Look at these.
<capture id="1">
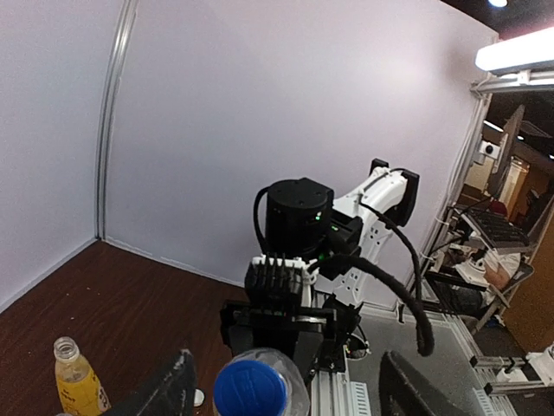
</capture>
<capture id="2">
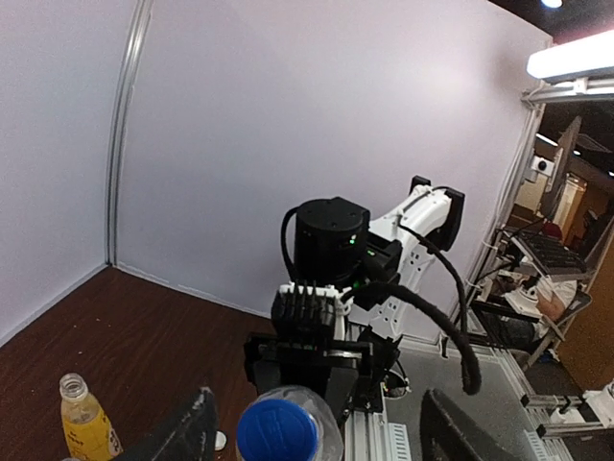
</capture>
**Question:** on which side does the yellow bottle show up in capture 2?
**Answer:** left

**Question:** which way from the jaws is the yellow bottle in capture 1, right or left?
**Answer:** left

